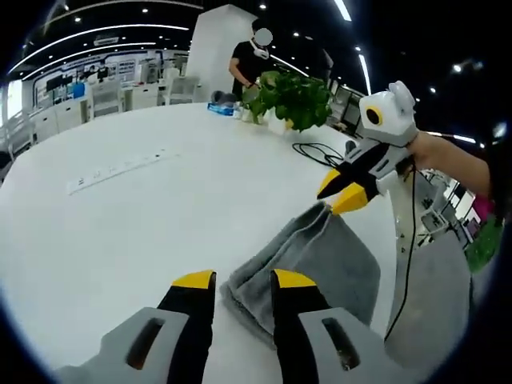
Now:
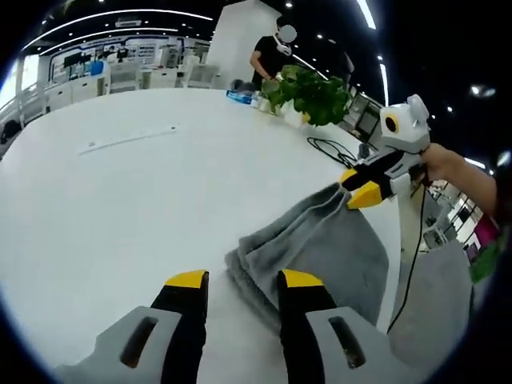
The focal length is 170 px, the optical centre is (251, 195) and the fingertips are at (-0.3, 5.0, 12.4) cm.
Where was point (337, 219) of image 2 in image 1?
[324, 238]
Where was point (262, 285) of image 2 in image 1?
[255, 313]
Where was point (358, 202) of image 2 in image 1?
[342, 206]
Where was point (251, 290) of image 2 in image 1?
[245, 316]
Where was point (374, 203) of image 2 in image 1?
[361, 206]
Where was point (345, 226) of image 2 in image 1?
[332, 244]
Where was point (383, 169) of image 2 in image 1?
[367, 167]
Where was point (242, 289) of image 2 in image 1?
[237, 315]
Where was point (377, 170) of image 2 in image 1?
[361, 169]
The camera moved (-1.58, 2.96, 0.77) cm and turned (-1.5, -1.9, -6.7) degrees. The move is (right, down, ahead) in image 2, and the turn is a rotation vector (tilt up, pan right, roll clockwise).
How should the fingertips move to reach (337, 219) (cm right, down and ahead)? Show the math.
Same point in image 1: (324, 238)
Lens distortion: too large to triangulate
Depth by eye ~ 19.4 cm
Right of the camera ~ 10.9 cm
Down from the camera ~ 3.1 cm
Offset = (right, down, depth) - fingertips = (10.9, 3.1, 19.4) - (-0.3, 5.0, 12.4) = (11.2, -1.9, 7.0) cm
Between the fingers? no
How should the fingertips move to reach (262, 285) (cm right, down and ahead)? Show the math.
Same point in image 1: (255, 313)
Lens distortion: too large to triangulate
Depth by eye ~ 14.1 cm
Right of the camera ~ 1.1 cm
Down from the camera ~ 8.3 cm
Offset = (right, down, depth) - fingertips = (1.1, 8.3, 14.1) - (-0.3, 5.0, 12.4) = (1.4, 3.3, 1.7) cm
Between the fingers? no
